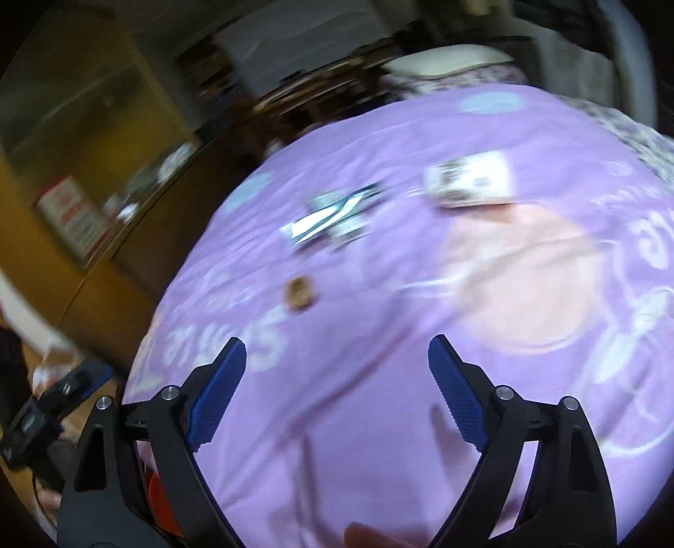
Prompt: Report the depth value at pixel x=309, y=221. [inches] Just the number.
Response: 11.6

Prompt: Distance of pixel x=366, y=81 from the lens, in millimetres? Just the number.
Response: 1558

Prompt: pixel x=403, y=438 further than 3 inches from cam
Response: yes

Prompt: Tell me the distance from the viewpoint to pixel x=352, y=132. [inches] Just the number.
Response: 21.5

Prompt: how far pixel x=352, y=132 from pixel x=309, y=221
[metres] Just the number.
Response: 0.370

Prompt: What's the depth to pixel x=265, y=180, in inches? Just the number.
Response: 23.1

